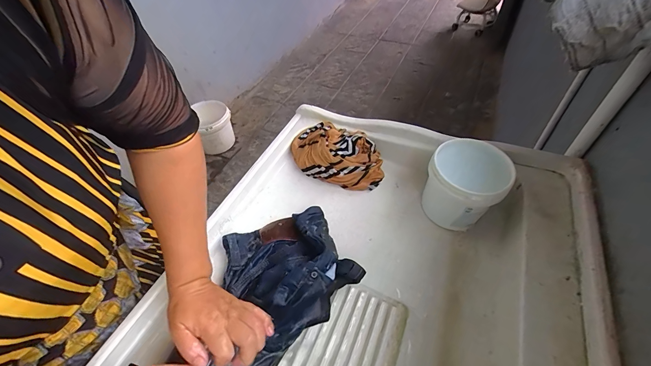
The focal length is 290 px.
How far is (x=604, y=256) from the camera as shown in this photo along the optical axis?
0.39 metres

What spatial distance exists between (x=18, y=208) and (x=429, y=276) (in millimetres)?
495

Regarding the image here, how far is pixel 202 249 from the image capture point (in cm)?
39.5

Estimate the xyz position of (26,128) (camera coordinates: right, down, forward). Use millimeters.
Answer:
(-179, -32, 175)

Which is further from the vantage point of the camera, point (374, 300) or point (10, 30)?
point (374, 300)

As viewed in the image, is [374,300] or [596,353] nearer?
[596,353]

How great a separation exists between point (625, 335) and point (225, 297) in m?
0.47

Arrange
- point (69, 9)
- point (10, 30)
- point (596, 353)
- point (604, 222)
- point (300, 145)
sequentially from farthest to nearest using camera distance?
1. point (300, 145)
2. point (604, 222)
3. point (596, 353)
4. point (69, 9)
5. point (10, 30)

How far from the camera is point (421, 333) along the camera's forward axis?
17.29 inches

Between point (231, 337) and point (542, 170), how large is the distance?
0.57 meters

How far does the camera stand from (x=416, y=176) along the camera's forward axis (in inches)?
24.13

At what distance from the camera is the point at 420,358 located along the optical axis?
42.1 centimetres

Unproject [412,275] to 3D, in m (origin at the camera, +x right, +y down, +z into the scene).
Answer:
(0.146, 0.154, 0.491)

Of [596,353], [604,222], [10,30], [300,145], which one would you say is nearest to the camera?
[10,30]

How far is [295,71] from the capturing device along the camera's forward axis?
2361mm

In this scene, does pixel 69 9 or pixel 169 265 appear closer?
pixel 69 9

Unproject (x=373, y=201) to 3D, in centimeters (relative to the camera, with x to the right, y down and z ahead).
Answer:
(9.5, 3.6, 57.7)

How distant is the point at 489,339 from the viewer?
1.371ft

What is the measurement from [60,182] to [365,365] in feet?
1.32

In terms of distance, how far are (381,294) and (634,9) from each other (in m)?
0.49

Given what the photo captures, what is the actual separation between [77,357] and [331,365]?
32.7 cm

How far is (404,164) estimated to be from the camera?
2.022 feet

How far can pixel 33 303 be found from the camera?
0.696ft
